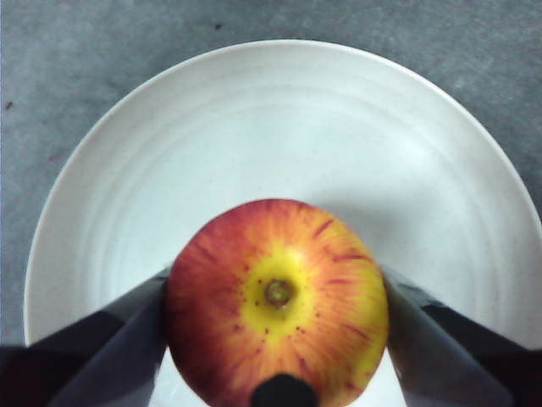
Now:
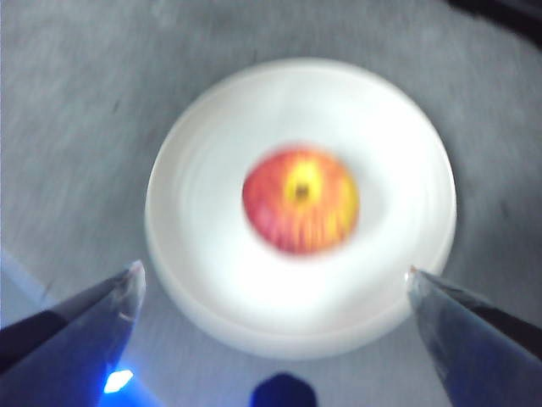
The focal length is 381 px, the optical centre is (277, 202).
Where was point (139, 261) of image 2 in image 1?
hidden
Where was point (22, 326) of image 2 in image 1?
on the gripper
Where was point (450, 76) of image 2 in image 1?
[524, 65]
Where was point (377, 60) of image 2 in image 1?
[407, 38]
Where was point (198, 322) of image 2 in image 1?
out of view
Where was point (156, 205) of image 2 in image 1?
[48, 272]
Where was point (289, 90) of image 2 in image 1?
[268, 84]
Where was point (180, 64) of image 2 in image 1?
[105, 42]
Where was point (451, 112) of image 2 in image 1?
[529, 123]
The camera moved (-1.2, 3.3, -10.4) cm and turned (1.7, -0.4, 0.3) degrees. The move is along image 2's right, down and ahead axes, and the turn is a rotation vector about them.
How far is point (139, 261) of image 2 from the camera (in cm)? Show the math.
Same point in image 1: hidden, so can't triangulate
Depth: about 27.9 cm
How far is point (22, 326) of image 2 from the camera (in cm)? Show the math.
Same point in image 1: it moves with the camera, so can't triangulate
Depth: about 6.5 cm
